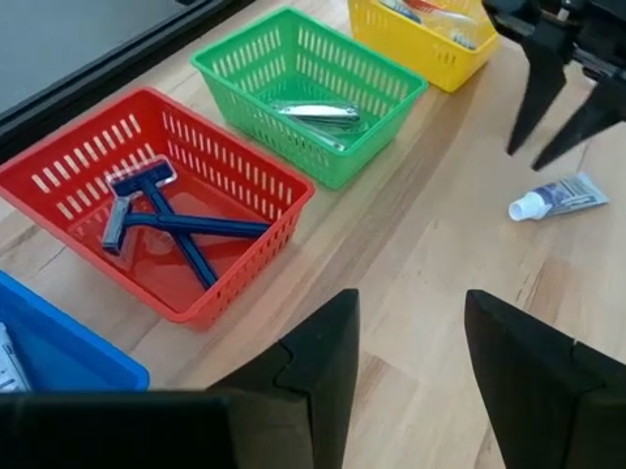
[request] If a spotlight crossed the photo starting at the left edge, would it light the blue basket at (73,362) before or after lighting the centre?
[reply] Before
[request] To lose sight of the blue basket at (73,362) as quickly as possible by panning, which way should the camera go, left or right?
[reply] Right
